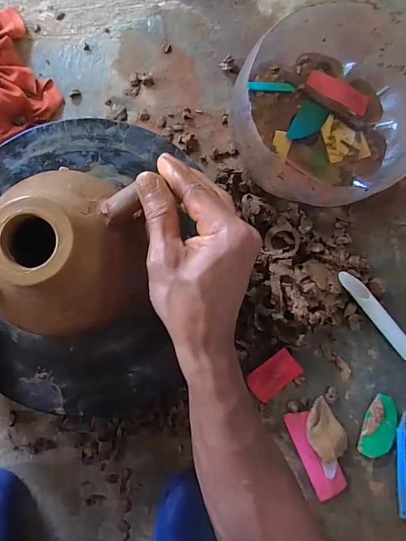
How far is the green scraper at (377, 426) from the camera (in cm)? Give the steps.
Opposite edges: (386, 395), (370, 458)
Real span ≈ 9.0 cm
Span in pixels = √((386 − 370)² + (458 − 395)²) = 65 px
Focal length ≈ 370 px
Depth = focal length × real span / span in pixels = 370 × 9.0 / 65 = 51.2 cm
